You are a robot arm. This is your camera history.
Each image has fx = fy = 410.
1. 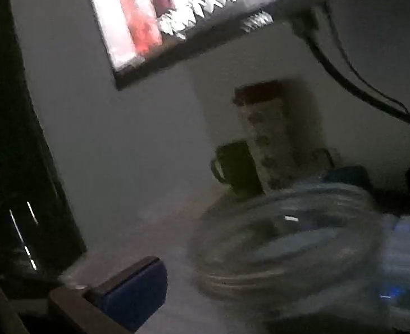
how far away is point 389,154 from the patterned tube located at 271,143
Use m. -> 0.199 m
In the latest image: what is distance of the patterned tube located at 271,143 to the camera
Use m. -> 0.692 m
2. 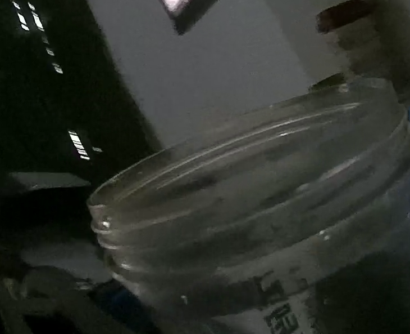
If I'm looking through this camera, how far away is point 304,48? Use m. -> 0.799 m
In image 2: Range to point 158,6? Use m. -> 1.402 m
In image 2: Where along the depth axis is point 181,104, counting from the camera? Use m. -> 1.442 m
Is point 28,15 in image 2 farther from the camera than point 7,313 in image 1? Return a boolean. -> true
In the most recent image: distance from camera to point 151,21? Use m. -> 1.406 m
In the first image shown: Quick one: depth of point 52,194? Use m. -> 1.427 m
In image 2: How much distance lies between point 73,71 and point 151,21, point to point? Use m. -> 0.315 m
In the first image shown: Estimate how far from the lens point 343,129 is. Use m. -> 0.632 m
